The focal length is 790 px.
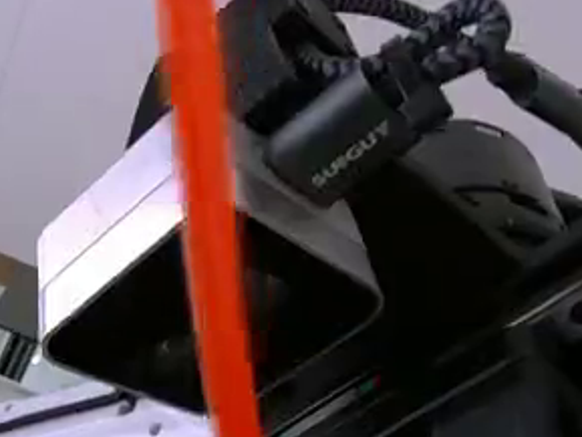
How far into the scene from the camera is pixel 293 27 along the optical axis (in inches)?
5.10

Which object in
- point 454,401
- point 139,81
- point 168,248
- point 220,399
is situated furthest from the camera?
point 139,81

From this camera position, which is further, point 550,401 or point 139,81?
point 139,81

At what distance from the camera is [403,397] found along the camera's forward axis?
0.460ft

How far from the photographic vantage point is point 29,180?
835 mm

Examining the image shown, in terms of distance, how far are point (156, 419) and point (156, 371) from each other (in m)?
0.186

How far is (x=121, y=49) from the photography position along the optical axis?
777mm

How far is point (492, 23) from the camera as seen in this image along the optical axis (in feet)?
0.366

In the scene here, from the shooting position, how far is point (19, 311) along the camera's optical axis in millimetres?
1799

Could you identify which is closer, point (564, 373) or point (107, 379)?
point (107, 379)

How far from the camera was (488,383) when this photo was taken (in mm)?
129

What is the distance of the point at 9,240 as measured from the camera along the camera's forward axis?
864mm

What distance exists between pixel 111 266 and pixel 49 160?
75.1 cm

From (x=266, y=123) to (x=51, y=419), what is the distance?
253 mm

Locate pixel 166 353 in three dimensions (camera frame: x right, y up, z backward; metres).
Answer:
(-0.019, -0.021, -0.121)

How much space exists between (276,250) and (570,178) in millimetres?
771

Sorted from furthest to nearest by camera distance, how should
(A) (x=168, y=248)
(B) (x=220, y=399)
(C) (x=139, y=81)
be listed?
(C) (x=139, y=81) > (A) (x=168, y=248) > (B) (x=220, y=399)

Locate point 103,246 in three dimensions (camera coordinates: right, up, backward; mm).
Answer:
(-28, -4, -116)

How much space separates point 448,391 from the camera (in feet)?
0.439

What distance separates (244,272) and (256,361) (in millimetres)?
21

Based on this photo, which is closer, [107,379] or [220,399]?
[220,399]

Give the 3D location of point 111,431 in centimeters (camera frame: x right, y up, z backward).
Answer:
(-7.1, -8.4, -30.4)
